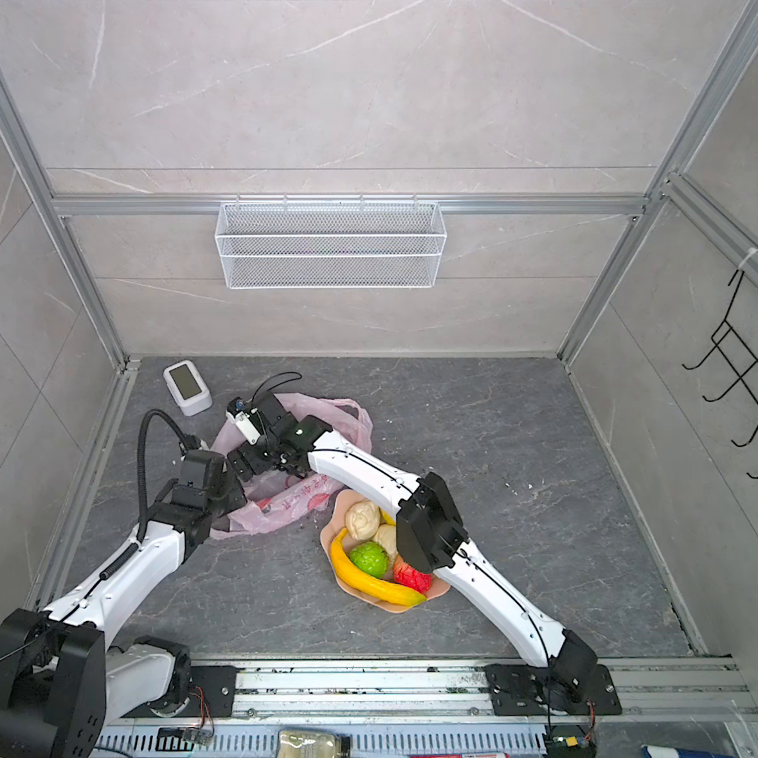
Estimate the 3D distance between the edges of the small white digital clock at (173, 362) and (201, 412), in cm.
15.8
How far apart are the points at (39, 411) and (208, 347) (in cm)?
44.4
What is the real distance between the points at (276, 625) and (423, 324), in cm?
77.2
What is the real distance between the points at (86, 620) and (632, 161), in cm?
114.3
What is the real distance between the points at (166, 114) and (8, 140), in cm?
28.2
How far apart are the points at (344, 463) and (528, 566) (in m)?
0.446
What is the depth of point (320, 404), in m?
0.985
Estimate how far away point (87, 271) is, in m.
1.055
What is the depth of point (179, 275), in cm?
107.7
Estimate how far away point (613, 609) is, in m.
0.835
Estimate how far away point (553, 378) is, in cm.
120.1
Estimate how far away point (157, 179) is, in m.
0.914
